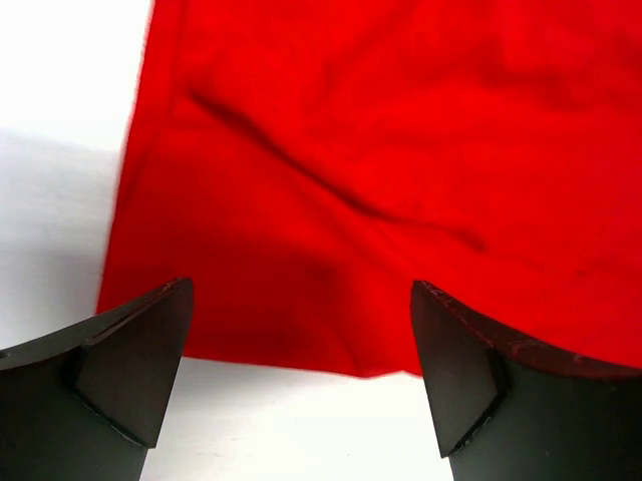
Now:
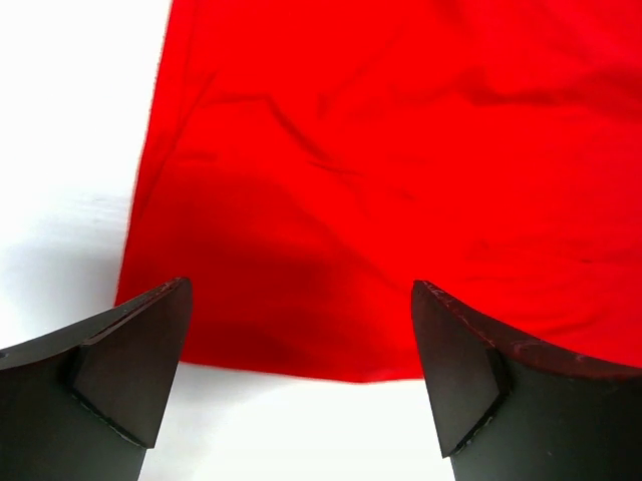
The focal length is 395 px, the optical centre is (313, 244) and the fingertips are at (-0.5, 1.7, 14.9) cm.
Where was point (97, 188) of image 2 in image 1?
[75, 176]
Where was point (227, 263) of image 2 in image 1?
[223, 255]
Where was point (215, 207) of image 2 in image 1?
[209, 198]
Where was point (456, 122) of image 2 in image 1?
[466, 105]
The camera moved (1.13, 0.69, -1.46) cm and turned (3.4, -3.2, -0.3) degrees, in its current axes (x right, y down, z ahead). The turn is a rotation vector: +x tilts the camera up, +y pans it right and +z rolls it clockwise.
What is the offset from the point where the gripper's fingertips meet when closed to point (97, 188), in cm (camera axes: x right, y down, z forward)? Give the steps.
In image 1: (75, 176)
Lens distortion: small, but the point shifts too little to triangulate reliably
Estimated depth ≈ 17.9 cm
Right of the camera = (x - centre x) × depth / focal length = (97 - 313) × 17.9 / 395 = -9.8 cm
Down from the camera = (y - centre y) × depth / focal length = (188 - 244) × 17.9 / 395 = -2.5 cm
From the fingertips = (right, down, depth) - fingertips = (-9.8, -2.5, 17.9) - (-0.5, 1.7, 14.9) = (-9.3, -4.2, 3.0) cm
Would closing now pinch that exact spot? no
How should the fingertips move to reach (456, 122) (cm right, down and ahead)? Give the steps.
In image 1: (466, 105)
Lens distortion: small
Without the rotation = (466, 105) rotated by (-3.4, 3.2, 0.3) degrees = (489, 129)
Parallax in x = 489 - 456 = 33 px
Pixels from centre = 489 - 313 = 176 px
Depth = (focal length × move right - pixels from centre × move ahead) / parallax = (395 × 1.13 - 176 × (-1.46)) / 33 = (446.35 - (-256.96)) / 33 = 703.31 / 33 = 21.3 cm
Right of the camera = (x - centre x) × depth / focal length = (456 - 313) × 21.3 / 395 = 7.7 cm
Down from the camera = (y - centre y) × depth / focal length = (122 - 244) × 21.3 / 395 = -6.6 cm
From the fingertips = (right, down, depth) - fingertips = (7.7, -6.6, 21.3) - (-0.5, 1.7, 14.9) = (8.2, -8.3, 6.4) cm
Would closing now pinch that exact spot? no
